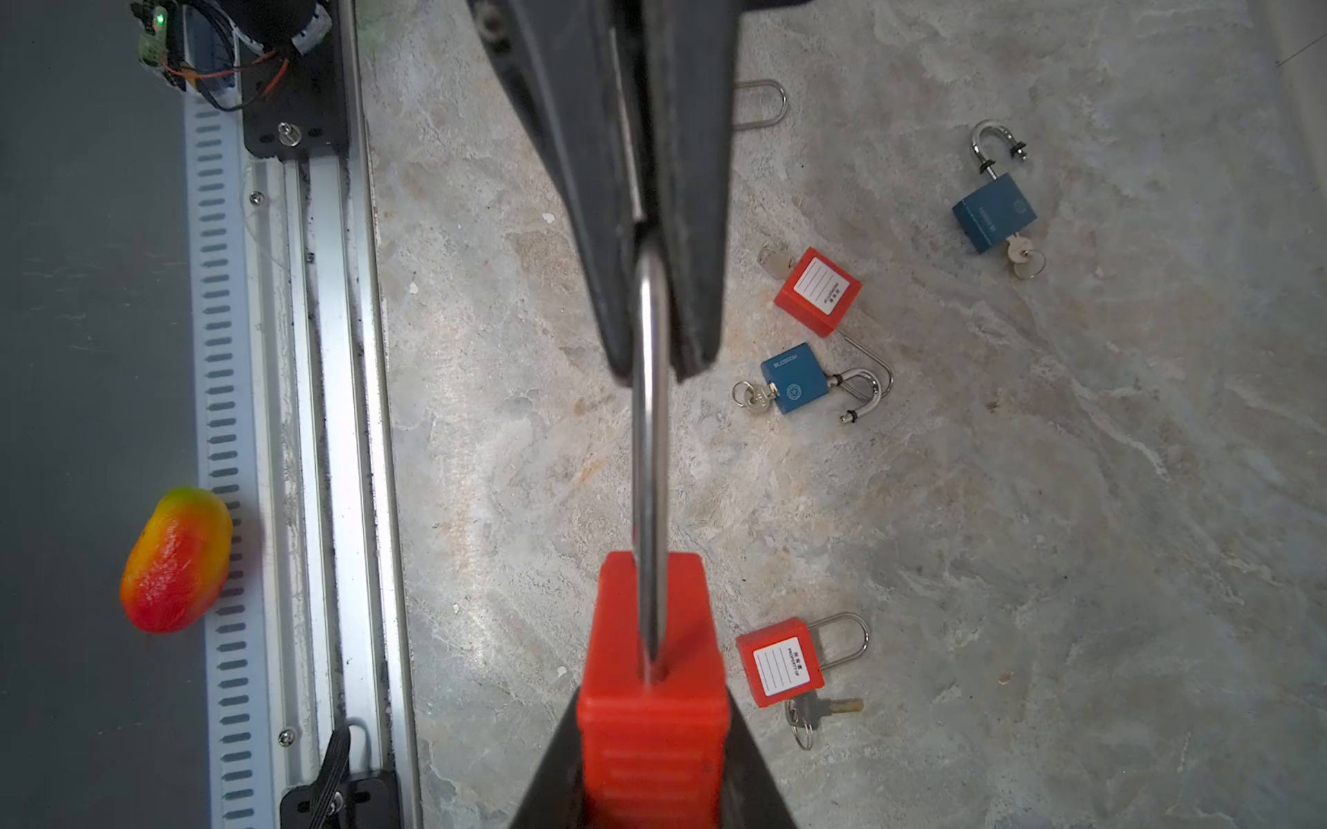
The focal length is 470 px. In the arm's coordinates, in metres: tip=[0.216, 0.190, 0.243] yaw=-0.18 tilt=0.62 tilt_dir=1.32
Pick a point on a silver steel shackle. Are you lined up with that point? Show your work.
Silver steel shackle: at (650, 467)
Going straight down, the gripper lands at: (634, 713)
Gap right in the picture ~ 0.001 m
Gap up in the picture ~ 0.042 m
Picture right, in the arm's axes = (cos(yaw), sin(yaw)) = (cos(-0.18), sin(-0.18)) = (0.984, -0.179)
Picture up, in the arm's axes = (-sin(yaw), cos(yaw)) = (0.179, 0.984)
Move = gap right * picture right + gap up * picture up = 0.001 * (0.984, -0.179) + 0.042 * (0.179, 0.984) = (0.009, 0.041) m
Target = tip + move = (0.216, 0.190) + (0.009, 0.041) = (0.225, 0.231) m
Distance to move = sqrt(0.009**2 + 0.041**2) = 0.042 m
Lined up (within 0.02 m)? 0.042 >= 0.02, so no
